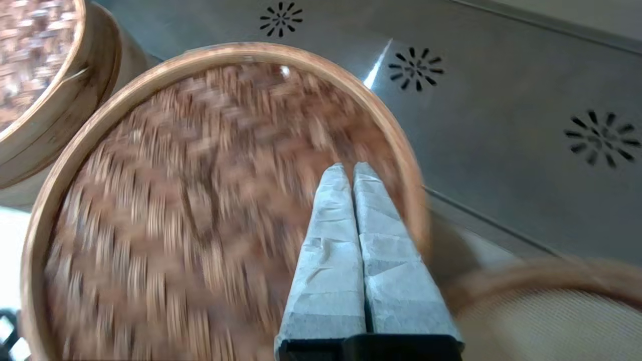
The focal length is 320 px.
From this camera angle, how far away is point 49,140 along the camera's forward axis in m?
0.304

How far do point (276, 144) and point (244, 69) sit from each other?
7.7 cm

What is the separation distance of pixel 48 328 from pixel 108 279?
0.163 ft

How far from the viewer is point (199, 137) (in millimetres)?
225

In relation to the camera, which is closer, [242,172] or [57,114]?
[242,172]

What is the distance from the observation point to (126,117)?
0.818 ft

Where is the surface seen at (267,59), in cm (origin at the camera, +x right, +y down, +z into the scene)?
(-4.3, -9.3, 24.4)

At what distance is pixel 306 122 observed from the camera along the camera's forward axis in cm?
21.0

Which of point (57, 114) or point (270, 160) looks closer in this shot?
point (270, 160)

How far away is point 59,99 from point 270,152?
24.8cm

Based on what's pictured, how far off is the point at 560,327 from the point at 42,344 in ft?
1.103

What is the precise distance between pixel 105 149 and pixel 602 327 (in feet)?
1.220

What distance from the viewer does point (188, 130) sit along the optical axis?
0.755 ft

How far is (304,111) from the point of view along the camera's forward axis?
21.3 centimetres

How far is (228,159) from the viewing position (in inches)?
8.18

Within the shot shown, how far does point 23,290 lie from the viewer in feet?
0.683

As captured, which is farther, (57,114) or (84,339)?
(57,114)

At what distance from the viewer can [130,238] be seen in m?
0.212

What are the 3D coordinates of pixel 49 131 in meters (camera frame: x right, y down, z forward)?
(-0.258, -0.047, 0.302)

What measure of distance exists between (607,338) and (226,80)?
0.317 meters

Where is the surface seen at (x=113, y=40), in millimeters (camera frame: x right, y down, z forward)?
(-241, -162, 368)
